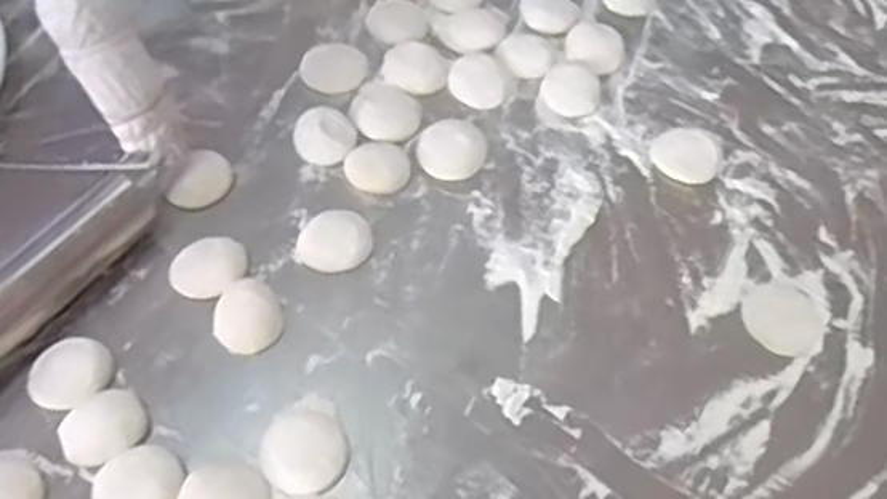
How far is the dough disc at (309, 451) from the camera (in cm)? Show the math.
Opposite edges: (259, 451), (349, 451)
True span ≈ 4.1 cm
Span in the image = 349 - 259 = 90 px
Focal length ≈ 920 px
Distance from the camera = focal length × true span / span in the image = 920 × 4.1 / 90 = 41.9 cm
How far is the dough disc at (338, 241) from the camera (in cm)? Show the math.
Opposite edges: (296, 242), (374, 242)
True span ≈ 4.1 cm
Span in the image = 374 - 296 = 78 px
Distance from the camera = focal length × true span / span in the image = 920 × 4.1 / 78 = 48.4 cm
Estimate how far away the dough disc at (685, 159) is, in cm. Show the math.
Opposite edges: (649, 156), (722, 156)
True span ≈ 4.3 cm
Span in the image = 722 - 649 = 73 px
Distance from the camera = focal length × true span / span in the image = 920 × 4.3 / 73 = 54.2 cm
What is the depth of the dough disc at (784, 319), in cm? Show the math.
Opposite edges: (741, 320), (827, 320)
True span ≈ 4.5 cm
Span in the image = 827 - 741 = 86 px
Distance from the camera = focal length × true span / span in the image = 920 × 4.5 / 86 = 48.1 cm
